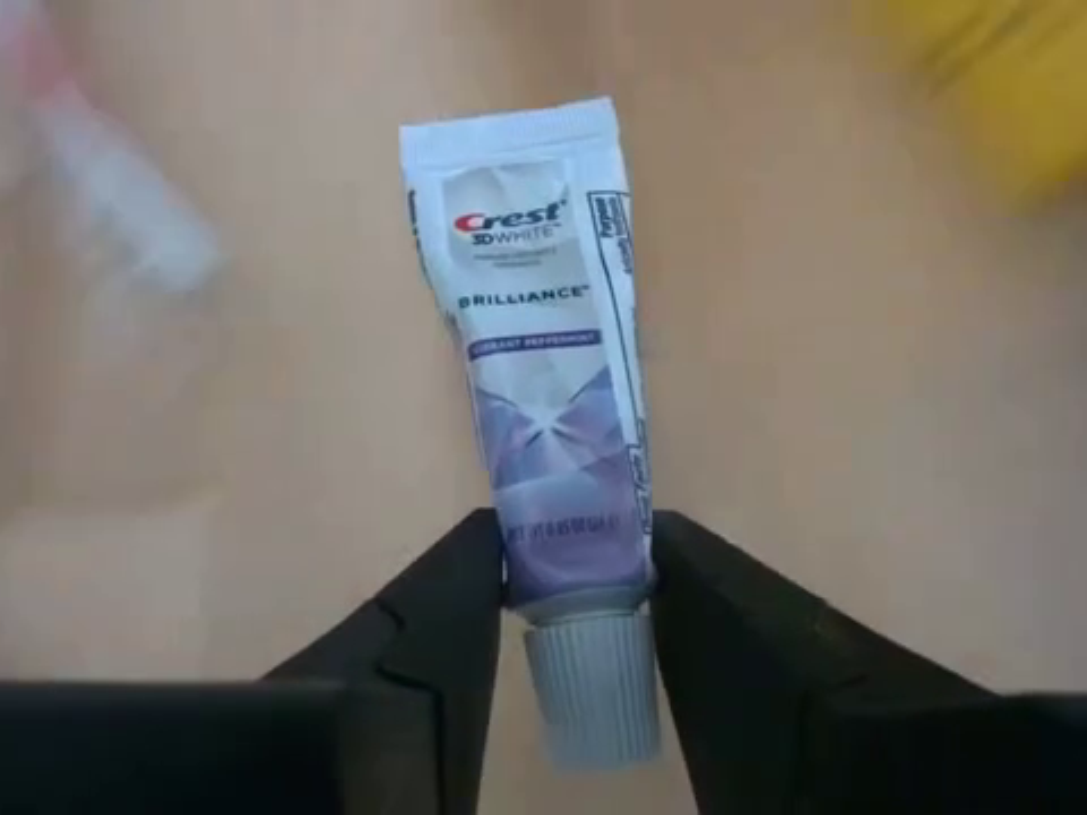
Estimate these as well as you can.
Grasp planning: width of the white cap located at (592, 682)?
1.5 cm.
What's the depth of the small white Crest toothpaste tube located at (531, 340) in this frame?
10.4 cm.
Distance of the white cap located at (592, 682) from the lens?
9.0 cm.
